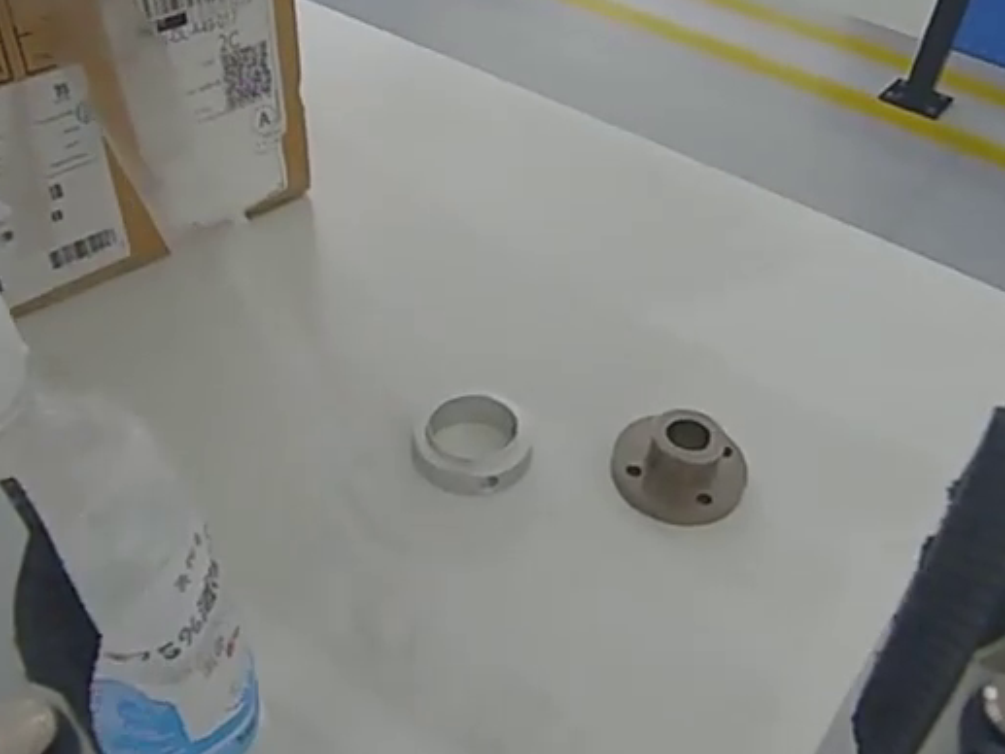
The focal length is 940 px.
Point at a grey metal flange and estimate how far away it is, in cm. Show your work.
Position in the image: (677, 471)
Opposite edges: (611, 468), (745, 468)
Size in the image = 745 - 611 = 134 px
Actual size ~ 5.4 cm
Distance from the camera = focal length * actual size / size in the image = 940 * 5.4 / 134 = 37.9 cm
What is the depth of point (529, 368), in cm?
42.5
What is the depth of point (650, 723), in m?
0.31
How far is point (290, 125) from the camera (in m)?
0.47
